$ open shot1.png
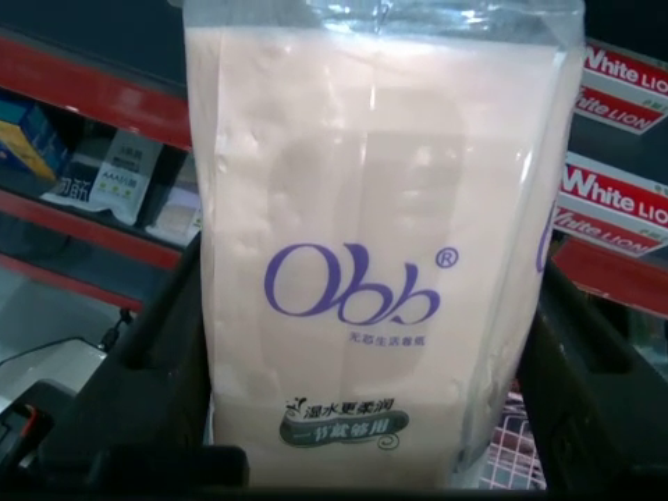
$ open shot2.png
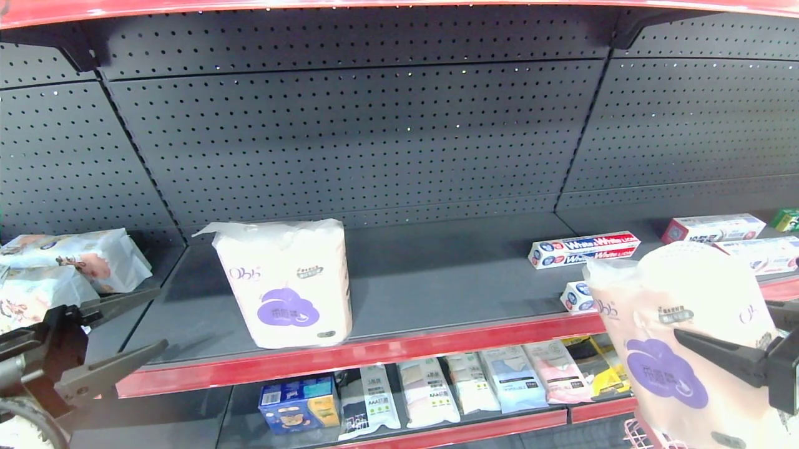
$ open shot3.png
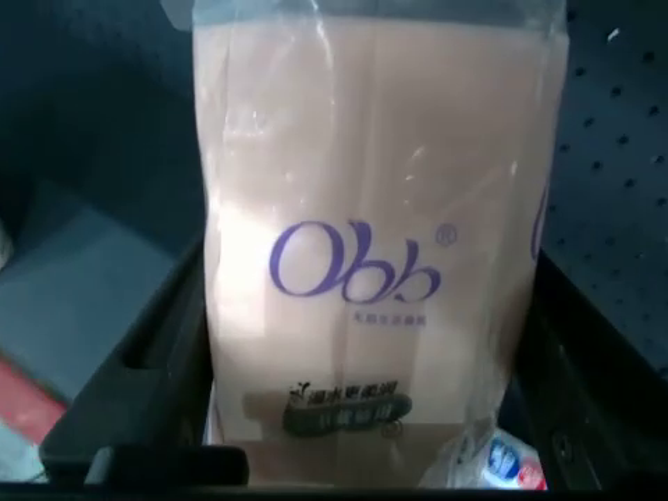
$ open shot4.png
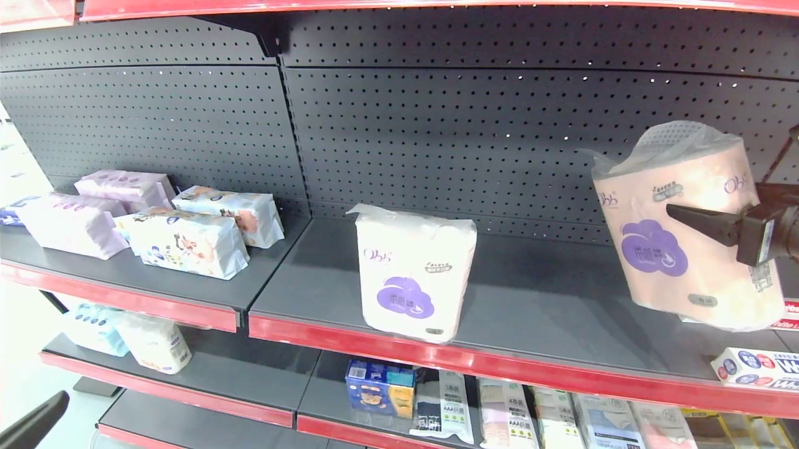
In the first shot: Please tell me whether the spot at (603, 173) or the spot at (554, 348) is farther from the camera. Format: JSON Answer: {"value": "spot at (603, 173)"}
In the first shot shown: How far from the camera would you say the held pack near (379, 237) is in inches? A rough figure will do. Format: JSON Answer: {"value_in": 3}
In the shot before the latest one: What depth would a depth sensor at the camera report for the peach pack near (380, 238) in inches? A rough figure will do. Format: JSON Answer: {"value_in": 3}
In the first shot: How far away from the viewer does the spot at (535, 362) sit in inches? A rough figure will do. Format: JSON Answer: {"value_in": 4}
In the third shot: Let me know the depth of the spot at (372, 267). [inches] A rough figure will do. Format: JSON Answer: {"value_in": 3}
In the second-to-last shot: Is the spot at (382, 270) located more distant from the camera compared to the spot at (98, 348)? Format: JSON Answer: {"value": false}
